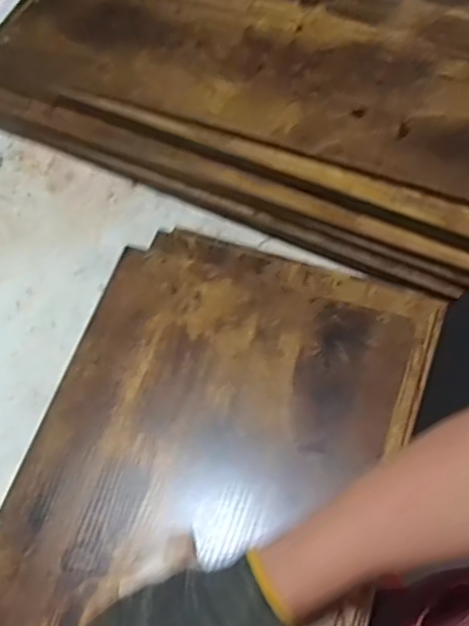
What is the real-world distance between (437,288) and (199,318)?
0.222 m

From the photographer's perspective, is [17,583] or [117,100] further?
[117,100]

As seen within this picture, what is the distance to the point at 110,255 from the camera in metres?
0.611

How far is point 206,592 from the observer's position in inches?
14.15

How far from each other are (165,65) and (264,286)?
0.246m

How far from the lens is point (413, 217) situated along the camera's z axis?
53.1 centimetres

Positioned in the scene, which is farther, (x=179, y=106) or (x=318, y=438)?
(x=179, y=106)

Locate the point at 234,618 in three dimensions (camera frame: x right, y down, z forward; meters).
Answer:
(0.000, 0.195, 0.348)

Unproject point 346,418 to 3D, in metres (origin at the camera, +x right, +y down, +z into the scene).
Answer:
(0.093, 0.089, 0.477)

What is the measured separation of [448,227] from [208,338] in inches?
8.99

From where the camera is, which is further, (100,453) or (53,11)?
(53,11)

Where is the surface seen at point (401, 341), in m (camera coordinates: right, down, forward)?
(0.145, 0.027, 0.512)

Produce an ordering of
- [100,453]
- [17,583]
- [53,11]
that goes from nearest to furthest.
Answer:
1. [17,583]
2. [100,453]
3. [53,11]

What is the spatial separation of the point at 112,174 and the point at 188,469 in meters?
0.353

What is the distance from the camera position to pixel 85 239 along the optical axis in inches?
24.66

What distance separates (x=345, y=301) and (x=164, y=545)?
0.899ft

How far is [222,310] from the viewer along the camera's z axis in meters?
0.530

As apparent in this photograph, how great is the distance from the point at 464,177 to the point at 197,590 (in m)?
0.412

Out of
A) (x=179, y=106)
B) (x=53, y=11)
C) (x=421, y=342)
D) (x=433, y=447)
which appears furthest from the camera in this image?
(x=53, y=11)

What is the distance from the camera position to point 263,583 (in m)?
0.354

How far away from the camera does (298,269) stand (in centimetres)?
56.3

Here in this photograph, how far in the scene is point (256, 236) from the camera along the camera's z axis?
0.612 meters

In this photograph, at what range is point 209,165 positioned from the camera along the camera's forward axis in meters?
0.594
